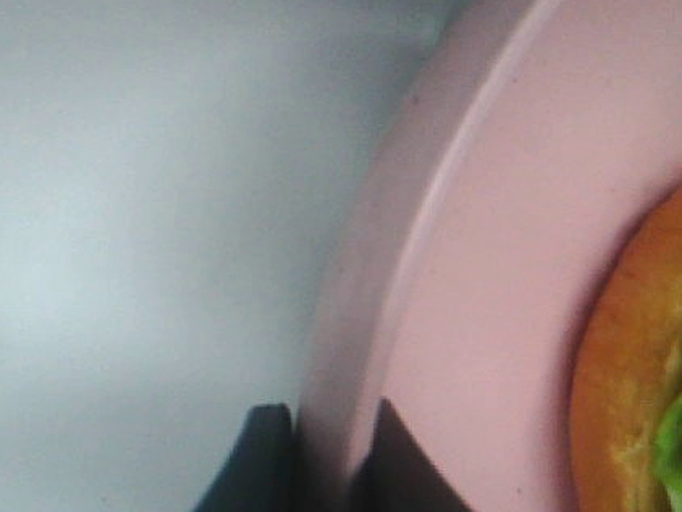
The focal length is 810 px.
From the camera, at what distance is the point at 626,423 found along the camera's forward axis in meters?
0.136

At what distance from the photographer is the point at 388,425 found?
10.9 centimetres

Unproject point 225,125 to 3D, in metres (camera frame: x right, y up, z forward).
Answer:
(-0.032, 0.036, 0.223)

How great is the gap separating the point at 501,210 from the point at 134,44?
12.1 centimetres

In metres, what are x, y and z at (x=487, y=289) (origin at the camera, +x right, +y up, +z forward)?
(0.023, -0.005, 0.128)

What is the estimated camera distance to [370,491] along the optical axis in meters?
0.092

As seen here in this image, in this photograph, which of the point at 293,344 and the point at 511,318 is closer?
the point at 511,318

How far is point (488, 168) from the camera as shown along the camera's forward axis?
0.398 ft

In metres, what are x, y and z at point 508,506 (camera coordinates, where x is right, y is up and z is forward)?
(0.028, -0.042, 0.138)

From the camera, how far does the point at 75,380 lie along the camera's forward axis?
0.683 feet

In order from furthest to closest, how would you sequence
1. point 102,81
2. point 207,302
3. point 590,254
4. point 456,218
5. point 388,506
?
point 207,302
point 102,81
point 590,254
point 456,218
point 388,506

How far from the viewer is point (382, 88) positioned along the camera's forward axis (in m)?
0.251

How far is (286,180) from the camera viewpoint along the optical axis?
23.6cm

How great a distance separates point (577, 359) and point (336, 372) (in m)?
0.066

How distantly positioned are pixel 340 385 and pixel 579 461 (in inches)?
2.72

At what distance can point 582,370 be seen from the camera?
0.472 ft

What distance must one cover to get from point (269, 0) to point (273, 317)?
0.091 meters

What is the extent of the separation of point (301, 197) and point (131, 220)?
0.053 m

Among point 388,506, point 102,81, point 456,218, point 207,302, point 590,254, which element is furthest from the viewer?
point 207,302

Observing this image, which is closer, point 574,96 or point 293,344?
point 574,96

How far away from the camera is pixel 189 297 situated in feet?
0.734

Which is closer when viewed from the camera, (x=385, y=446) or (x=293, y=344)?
(x=385, y=446)

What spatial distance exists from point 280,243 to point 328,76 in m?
0.051
